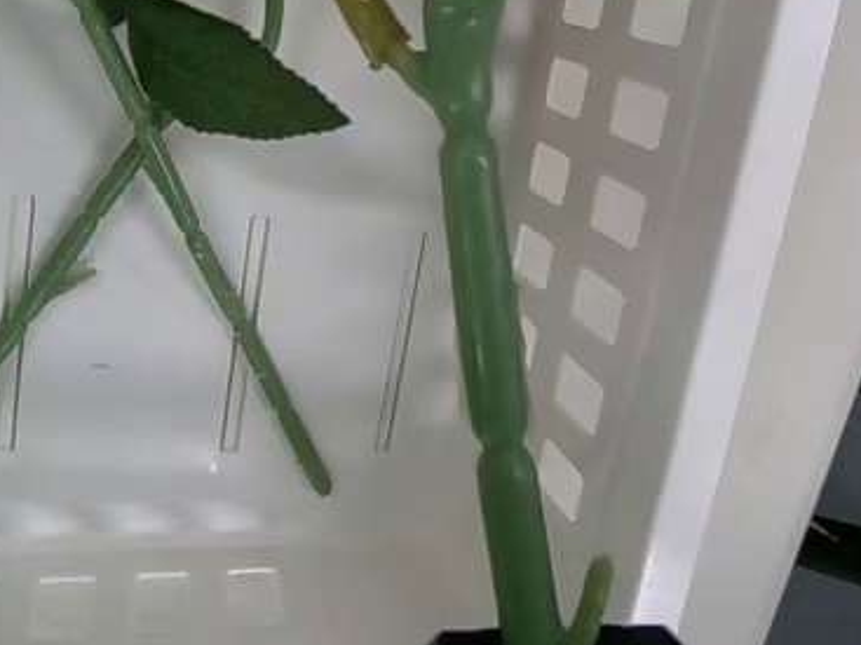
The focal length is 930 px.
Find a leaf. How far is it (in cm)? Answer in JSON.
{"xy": [205, 71], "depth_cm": 20.4}
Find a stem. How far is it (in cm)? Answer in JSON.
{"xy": [148, 151], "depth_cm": 24.0}
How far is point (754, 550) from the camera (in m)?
0.366
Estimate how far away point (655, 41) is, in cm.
22.5
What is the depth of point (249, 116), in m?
0.209
